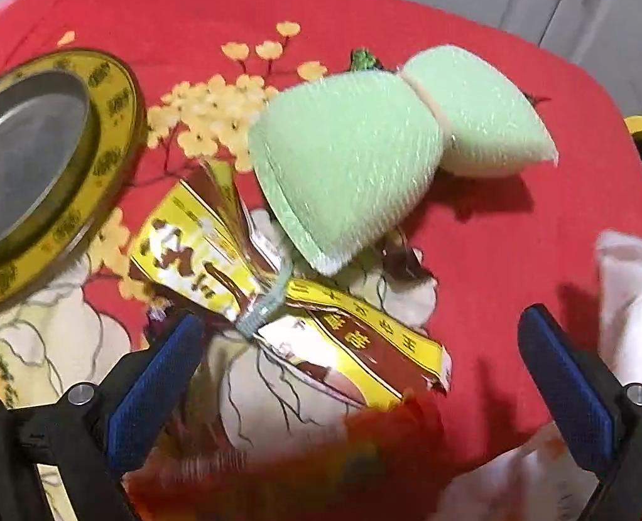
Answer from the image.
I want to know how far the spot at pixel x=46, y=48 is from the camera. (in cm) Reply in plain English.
Relative to the camera, the spot at pixel x=46, y=48 sits at a depth of 21.4 cm.

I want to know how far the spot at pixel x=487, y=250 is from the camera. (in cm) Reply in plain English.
Seen from the camera, the spot at pixel x=487, y=250 lies at a depth of 17.0 cm.

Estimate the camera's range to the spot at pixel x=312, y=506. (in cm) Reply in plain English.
In this image, the depth of the spot at pixel x=312, y=506 is roughly 12.1 cm.

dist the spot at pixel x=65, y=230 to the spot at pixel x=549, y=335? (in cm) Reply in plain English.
The spot at pixel x=549, y=335 lies at a distance from the spot at pixel x=65, y=230 of about 19.5 cm.

